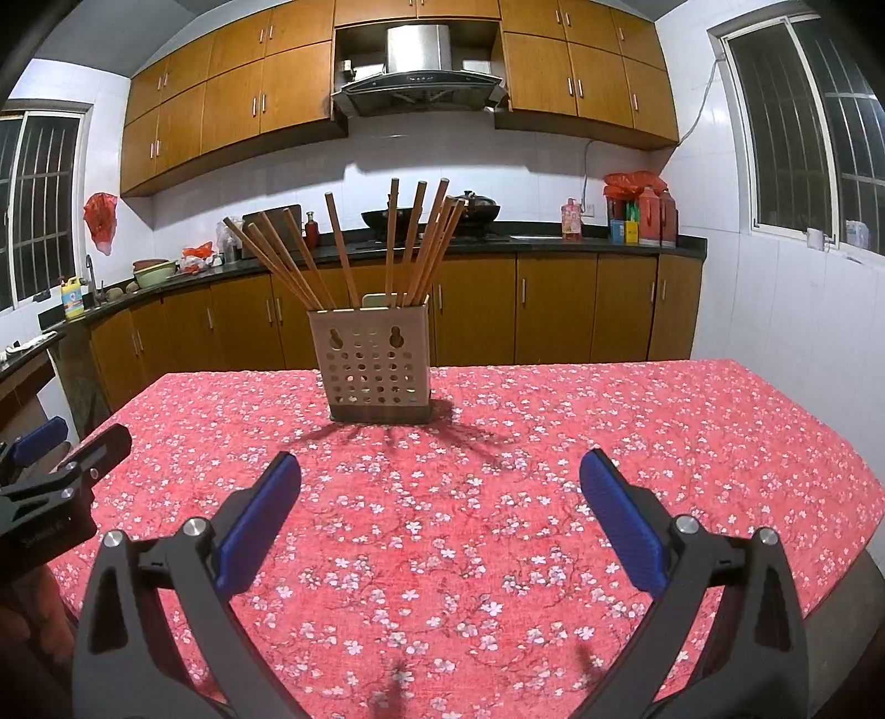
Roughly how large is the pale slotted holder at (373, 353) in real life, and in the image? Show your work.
Real size ≈ 15.6 cm
Edge pixels: (368, 295), (371, 423)
Size in pixels = √((371 − 368)² + (423 − 295)²) = 128 px
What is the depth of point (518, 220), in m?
1.897
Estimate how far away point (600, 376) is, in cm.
49.9
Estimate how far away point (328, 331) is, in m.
0.358
